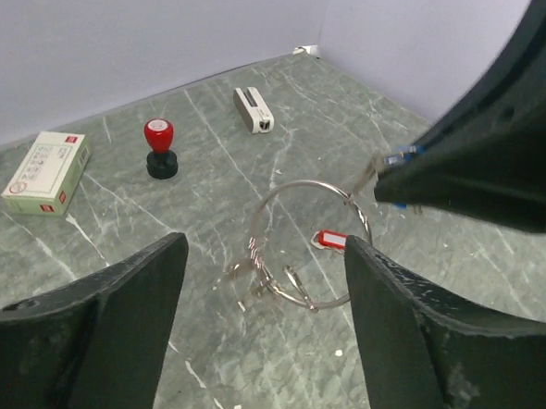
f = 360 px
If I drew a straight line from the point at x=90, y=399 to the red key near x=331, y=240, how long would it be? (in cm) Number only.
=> 39.4
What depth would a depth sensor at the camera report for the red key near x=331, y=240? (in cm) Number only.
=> 45.5
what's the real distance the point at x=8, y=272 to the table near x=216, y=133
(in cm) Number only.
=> 32.5
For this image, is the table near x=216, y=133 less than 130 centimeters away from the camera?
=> yep
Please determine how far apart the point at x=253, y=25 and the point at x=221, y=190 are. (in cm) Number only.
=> 39.4
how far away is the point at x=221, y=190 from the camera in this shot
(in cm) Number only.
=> 49.2
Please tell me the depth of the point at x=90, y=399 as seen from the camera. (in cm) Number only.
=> 7.7
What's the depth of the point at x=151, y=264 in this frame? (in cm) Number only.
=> 11.0
